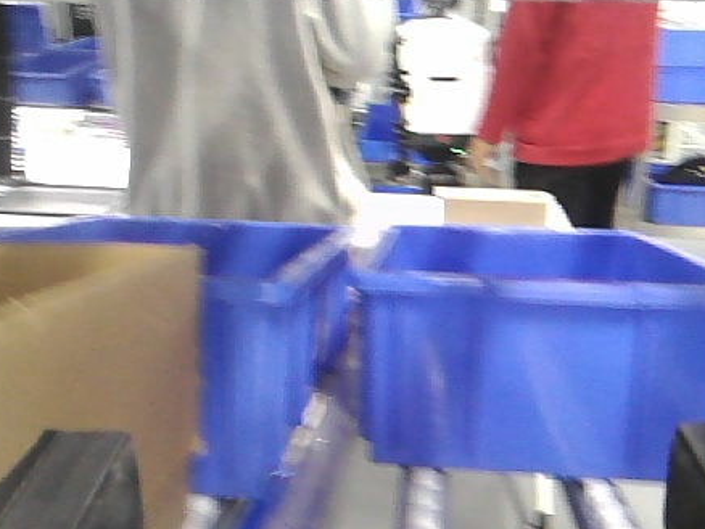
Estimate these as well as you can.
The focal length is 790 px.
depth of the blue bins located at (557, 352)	63.8 cm
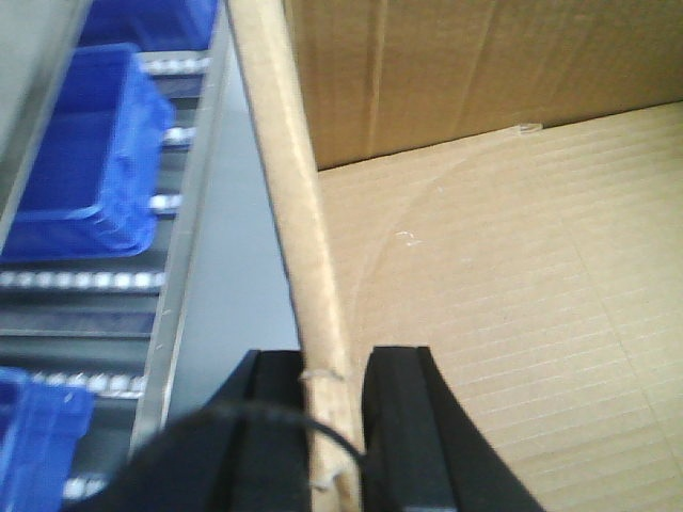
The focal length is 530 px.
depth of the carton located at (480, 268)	29.9 cm
